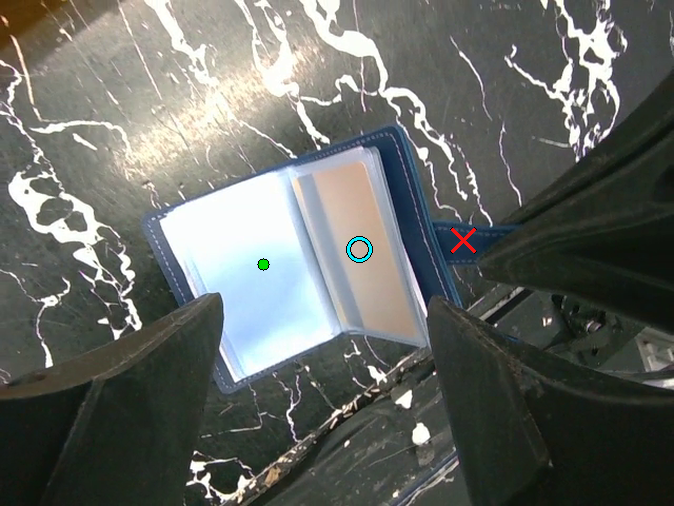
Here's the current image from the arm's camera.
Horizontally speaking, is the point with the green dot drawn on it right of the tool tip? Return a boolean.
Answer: False
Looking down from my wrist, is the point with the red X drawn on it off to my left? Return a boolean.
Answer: False
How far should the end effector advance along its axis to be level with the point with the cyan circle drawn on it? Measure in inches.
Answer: Roughly 1.8 in ahead of the tips.
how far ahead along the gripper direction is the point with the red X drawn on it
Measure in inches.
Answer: 0.9 in.
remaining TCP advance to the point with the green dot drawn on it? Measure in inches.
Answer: Roughly 2.1 in.
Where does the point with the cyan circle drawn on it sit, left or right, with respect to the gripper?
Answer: Easy: right.
